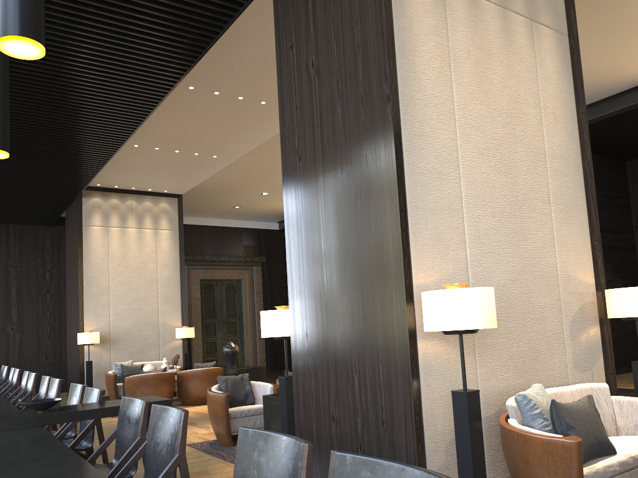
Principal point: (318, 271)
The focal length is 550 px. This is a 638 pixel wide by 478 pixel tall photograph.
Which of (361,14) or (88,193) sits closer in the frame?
(361,14)

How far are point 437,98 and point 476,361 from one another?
65.3 inches

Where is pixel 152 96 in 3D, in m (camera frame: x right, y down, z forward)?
(-1.92, -2.03, 6.36)

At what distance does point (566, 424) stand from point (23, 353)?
12512mm

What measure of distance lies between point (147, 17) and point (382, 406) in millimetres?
3867

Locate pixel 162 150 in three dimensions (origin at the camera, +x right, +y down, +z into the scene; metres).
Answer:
(-2.54, -1.98, 8.99)

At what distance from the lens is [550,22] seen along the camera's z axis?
432 cm

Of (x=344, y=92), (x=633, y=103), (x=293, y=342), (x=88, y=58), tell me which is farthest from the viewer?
(x=633, y=103)

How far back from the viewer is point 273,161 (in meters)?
10.6

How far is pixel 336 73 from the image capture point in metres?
3.64

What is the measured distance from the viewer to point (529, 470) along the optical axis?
281cm

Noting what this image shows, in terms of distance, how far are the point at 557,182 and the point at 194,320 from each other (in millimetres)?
12072

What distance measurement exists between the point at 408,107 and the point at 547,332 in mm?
1831

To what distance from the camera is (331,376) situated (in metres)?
3.66

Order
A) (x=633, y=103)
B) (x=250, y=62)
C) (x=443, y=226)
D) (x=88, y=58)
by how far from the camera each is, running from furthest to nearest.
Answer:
1. (x=633, y=103)
2. (x=250, y=62)
3. (x=88, y=58)
4. (x=443, y=226)

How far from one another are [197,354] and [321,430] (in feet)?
38.0

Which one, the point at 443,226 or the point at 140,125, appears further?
the point at 140,125

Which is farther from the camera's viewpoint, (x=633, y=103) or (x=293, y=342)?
(x=633, y=103)

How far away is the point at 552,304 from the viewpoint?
12.8 ft

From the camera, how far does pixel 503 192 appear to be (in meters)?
3.73

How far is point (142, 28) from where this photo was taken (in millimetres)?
4977

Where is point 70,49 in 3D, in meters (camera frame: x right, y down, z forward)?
(-2.39, -2.14, 5.30)

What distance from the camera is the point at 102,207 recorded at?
10.9 metres
